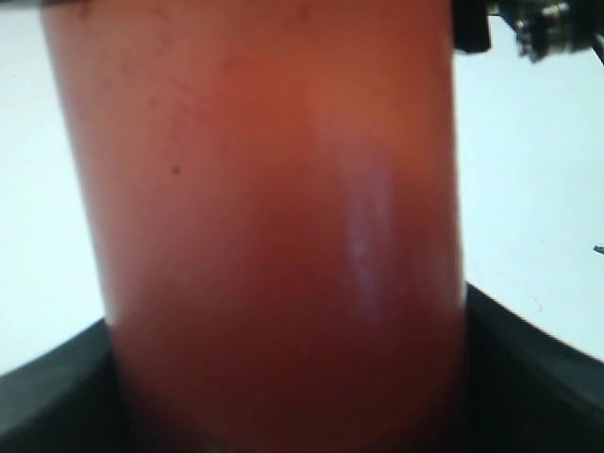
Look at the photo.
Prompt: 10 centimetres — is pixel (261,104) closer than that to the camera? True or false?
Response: true

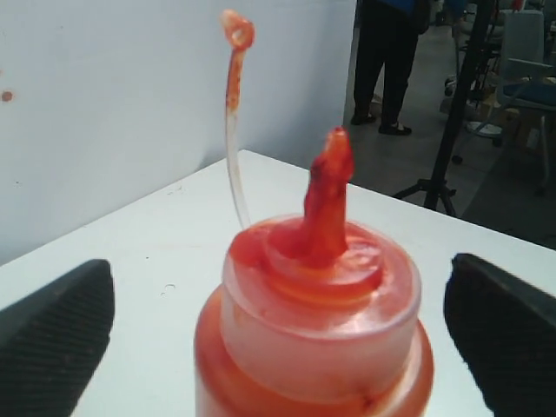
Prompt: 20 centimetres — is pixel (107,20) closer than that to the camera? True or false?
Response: false

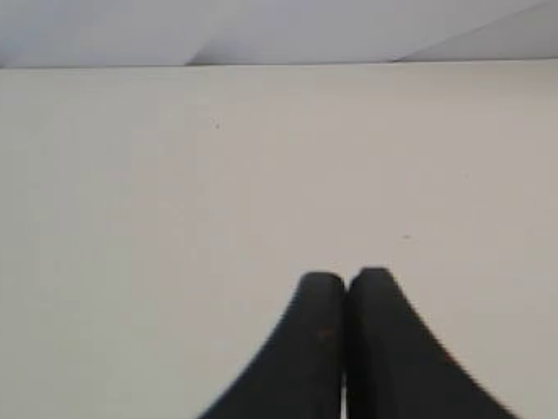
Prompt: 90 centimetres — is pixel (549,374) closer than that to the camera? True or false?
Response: true

